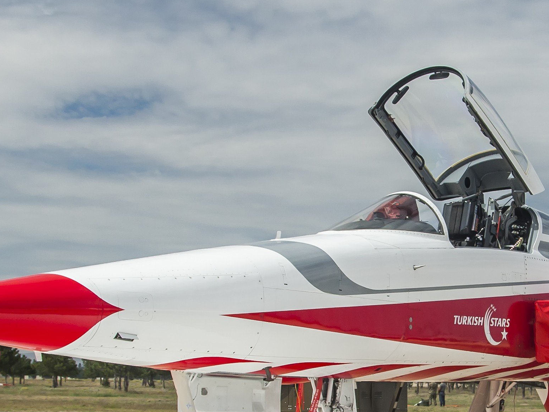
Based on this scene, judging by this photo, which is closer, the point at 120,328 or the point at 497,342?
the point at 120,328

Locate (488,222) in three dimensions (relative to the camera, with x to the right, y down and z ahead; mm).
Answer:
(2228, 164, 11205)

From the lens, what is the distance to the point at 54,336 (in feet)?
25.1

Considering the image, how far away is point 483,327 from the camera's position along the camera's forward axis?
10.6 m

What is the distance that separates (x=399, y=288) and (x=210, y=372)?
1.86 meters

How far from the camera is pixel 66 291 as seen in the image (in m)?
7.78

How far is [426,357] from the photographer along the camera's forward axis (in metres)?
10.1

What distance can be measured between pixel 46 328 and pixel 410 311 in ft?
11.5

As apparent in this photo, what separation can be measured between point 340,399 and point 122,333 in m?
2.41

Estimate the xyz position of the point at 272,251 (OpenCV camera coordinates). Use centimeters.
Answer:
(-1, 37, 903)

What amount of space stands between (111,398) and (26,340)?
205ft

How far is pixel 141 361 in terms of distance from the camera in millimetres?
8152

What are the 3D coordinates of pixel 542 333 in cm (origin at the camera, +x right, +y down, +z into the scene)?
(278, 133, 1104)

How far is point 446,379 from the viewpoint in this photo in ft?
38.4

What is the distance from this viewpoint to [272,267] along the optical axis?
348 inches

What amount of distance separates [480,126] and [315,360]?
11.1 ft

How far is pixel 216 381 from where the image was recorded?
9.52 meters

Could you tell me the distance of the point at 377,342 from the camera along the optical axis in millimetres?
9535

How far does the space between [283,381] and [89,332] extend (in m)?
2.42
